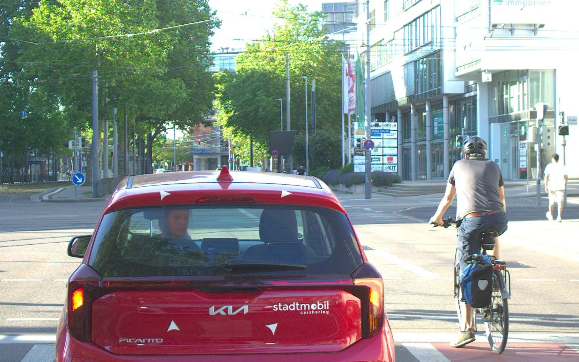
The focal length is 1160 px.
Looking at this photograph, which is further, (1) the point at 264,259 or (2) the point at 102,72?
(2) the point at 102,72

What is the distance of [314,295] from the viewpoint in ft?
16.8

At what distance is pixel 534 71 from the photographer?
6804cm

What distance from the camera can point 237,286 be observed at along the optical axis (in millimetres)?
5101

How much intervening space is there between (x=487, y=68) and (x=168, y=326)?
221ft

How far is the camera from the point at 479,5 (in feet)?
216

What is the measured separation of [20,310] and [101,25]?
173 feet

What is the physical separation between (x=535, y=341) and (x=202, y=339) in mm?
5902

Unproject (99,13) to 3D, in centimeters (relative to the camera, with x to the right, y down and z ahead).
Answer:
(-1051, -922, 6431)

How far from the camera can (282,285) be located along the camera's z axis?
518 cm

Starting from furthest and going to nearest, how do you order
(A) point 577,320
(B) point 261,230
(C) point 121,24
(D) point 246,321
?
(C) point 121,24 → (A) point 577,320 → (B) point 261,230 → (D) point 246,321

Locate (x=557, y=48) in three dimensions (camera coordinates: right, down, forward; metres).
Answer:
(15.43, -7.54, 66.70)

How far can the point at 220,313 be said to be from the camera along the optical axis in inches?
202

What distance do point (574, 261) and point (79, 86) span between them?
46.4 metres

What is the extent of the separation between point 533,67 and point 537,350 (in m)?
58.6

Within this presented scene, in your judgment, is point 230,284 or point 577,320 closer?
point 230,284

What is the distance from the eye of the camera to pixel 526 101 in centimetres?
6894

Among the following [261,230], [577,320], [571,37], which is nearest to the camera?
[261,230]

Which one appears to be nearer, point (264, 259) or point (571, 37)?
point (264, 259)

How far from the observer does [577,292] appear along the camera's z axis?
1470 centimetres

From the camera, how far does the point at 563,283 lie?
15.7m

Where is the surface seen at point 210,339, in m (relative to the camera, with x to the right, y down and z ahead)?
(-0.35, 0.69, 5.11)

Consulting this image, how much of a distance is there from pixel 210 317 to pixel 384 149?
2170 inches
